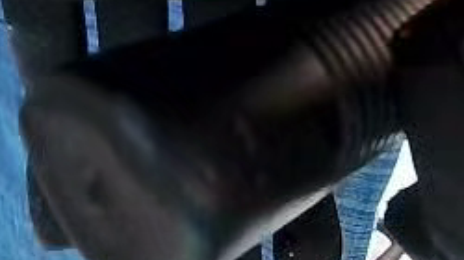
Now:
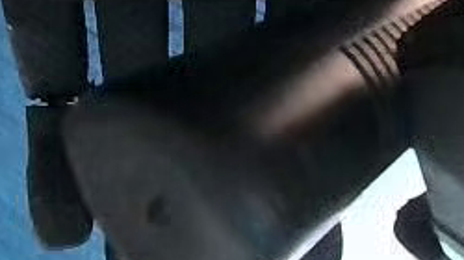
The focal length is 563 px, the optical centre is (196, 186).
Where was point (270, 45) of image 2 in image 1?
moved
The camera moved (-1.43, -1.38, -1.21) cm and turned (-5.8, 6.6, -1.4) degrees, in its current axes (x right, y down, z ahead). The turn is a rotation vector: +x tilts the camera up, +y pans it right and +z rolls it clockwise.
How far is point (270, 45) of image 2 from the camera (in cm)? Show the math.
Match in image 1: it moved, so can't triangulate
Estimated depth: about 8.7 cm
